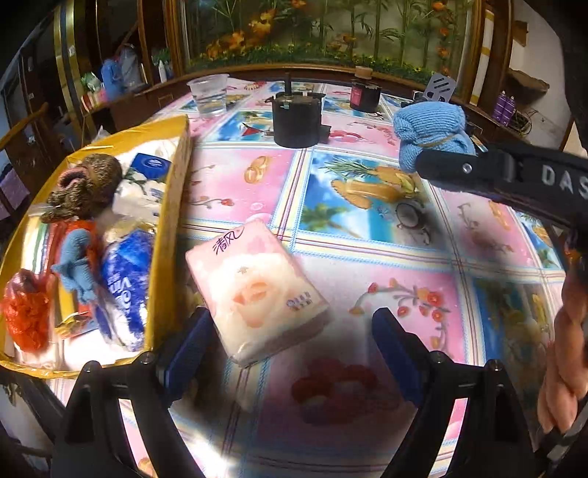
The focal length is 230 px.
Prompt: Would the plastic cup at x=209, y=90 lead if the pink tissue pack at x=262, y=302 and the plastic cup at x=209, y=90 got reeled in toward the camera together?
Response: no

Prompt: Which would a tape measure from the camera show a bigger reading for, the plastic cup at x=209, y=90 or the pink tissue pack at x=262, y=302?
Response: the plastic cup

